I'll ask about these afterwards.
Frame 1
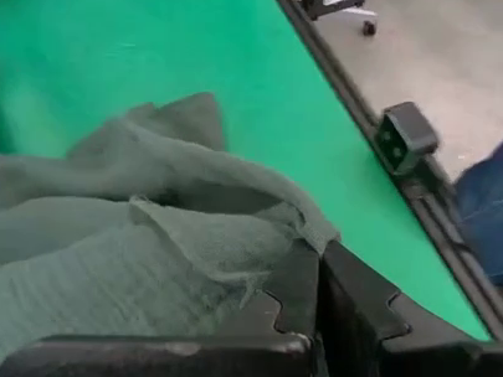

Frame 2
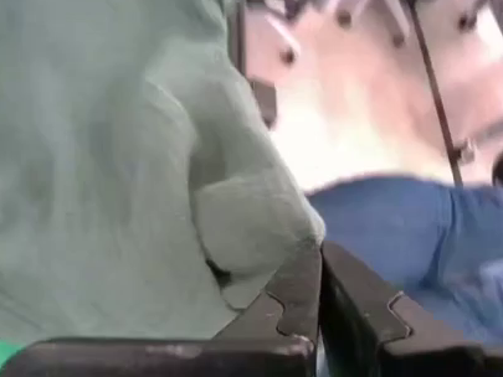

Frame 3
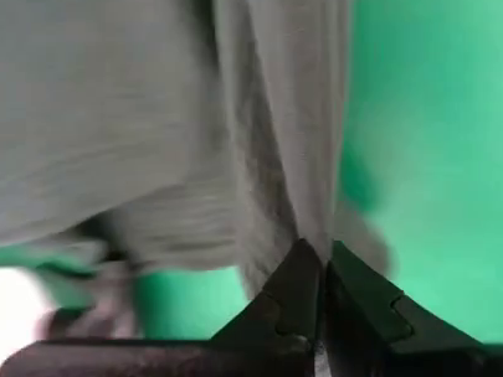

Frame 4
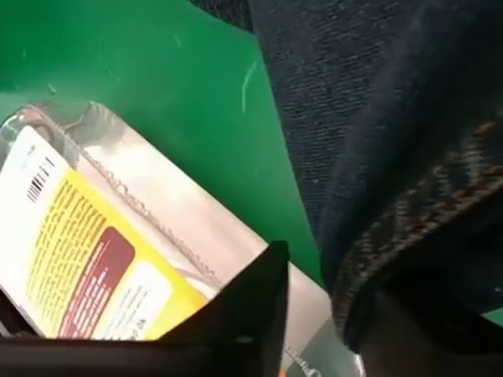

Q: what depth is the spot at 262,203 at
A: approximately 5.8in
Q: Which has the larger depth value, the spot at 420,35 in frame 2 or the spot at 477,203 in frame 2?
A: the spot at 420,35 in frame 2
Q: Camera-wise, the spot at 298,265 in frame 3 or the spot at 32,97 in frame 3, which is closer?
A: the spot at 298,265 in frame 3
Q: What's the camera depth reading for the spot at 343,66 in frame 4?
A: approximately 3.6in
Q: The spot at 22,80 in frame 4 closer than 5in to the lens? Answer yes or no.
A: no
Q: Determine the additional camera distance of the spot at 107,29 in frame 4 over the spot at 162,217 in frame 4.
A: approximately 1.5in
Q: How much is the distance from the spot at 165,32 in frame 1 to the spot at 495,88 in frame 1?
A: approximately 54.3in
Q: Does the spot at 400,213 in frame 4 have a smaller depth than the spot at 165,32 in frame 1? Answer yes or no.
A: yes
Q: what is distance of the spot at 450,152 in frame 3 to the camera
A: approximately 7.0in
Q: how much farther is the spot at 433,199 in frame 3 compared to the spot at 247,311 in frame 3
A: approximately 4.8in
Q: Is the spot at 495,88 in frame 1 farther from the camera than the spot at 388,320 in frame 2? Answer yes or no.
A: yes
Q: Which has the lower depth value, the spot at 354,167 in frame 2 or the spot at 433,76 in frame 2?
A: the spot at 354,167 in frame 2
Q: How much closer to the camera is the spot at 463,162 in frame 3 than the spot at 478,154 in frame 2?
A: 73.6in
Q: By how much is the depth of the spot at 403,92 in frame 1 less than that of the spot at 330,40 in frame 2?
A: 20.1in
